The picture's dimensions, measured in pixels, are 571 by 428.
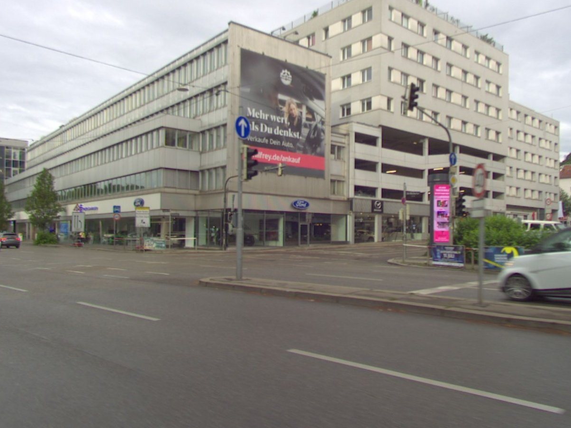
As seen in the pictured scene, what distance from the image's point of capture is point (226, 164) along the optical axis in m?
39.8

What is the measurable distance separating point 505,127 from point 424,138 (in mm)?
20763

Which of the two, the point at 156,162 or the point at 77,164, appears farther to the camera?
the point at 77,164

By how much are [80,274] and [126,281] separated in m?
3.90

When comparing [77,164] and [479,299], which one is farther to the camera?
[77,164]

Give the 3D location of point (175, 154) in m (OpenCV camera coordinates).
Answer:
(-9.78, -5.19, 42.36)

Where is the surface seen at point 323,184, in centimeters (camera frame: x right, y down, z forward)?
(378, -284, 4646)

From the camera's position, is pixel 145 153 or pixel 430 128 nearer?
pixel 145 153

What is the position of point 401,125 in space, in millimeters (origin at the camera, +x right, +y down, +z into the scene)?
(13200, -9847, 53592)

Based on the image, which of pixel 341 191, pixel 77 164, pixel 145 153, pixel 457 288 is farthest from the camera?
pixel 77 164

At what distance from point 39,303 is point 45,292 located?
1.85m

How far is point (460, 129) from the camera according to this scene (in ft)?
203

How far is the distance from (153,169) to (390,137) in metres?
29.7

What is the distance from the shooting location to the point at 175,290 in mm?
11824

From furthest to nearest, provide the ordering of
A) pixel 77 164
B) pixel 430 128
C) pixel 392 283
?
pixel 77 164, pixel 430 128, pixel 392 283

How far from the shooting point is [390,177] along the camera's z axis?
52.4 meters

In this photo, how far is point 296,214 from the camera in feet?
144

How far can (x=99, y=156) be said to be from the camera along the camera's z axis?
54.3 m

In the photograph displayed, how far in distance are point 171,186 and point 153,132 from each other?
5.31 m

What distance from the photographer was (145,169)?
44035 millimetres

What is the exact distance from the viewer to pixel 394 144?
62.6 meters

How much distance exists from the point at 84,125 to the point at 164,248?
42776 mm

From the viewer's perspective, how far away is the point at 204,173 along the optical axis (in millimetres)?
44286
